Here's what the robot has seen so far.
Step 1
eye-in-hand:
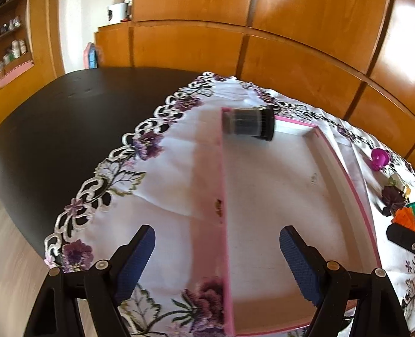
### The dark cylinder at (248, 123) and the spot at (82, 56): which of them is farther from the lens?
the spot at (82, 56)

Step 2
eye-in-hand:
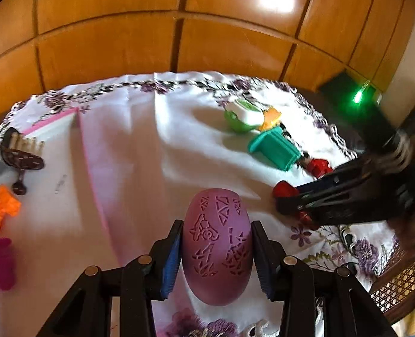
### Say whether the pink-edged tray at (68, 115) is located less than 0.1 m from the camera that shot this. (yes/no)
No

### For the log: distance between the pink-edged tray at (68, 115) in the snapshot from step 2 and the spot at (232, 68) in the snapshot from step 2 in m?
My estimate is 0.465 m.

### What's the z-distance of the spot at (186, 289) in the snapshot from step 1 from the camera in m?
About 0.137 m from the camera.

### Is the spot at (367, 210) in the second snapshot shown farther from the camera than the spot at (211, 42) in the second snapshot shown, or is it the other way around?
The spot at (211, 42) in the second snapshot shown.

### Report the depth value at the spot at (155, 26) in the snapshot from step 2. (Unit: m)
The spot at (155, 26) in the snapshot from step 2 sits about 0.340 m away.

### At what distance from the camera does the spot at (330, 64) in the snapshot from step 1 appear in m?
Somewhere near 0.378 m.

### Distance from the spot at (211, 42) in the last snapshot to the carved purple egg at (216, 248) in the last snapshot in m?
About 0.509 m apart.

